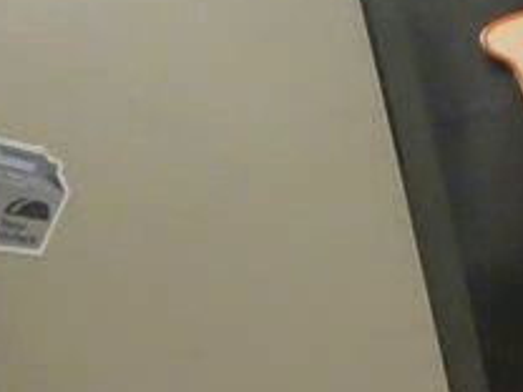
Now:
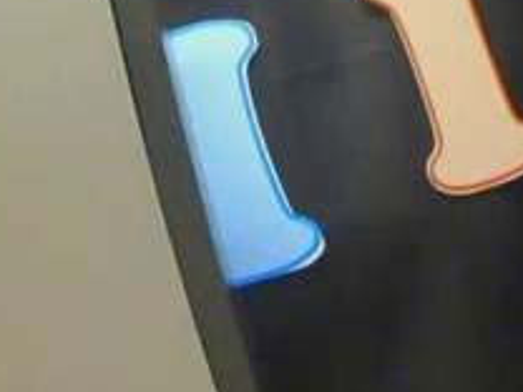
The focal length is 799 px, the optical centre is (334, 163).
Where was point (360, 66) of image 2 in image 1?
[486, 117]
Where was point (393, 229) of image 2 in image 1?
[518, 271]
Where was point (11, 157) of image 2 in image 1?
[276, 179]
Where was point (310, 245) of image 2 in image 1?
hidden
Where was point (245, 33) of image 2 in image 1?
hidden
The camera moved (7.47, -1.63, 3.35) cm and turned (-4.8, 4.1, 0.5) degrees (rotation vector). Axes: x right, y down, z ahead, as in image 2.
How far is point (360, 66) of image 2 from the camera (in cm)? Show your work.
Same point in image 1: (486, 117)
Lens distortion: too large to triangulate
Depth by eye: about 85.3 cm
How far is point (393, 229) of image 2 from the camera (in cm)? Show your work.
Same point in image 1: (518, 271)
Lens distortion: too large to triangulate
Depth by eye: about 85.1 cm
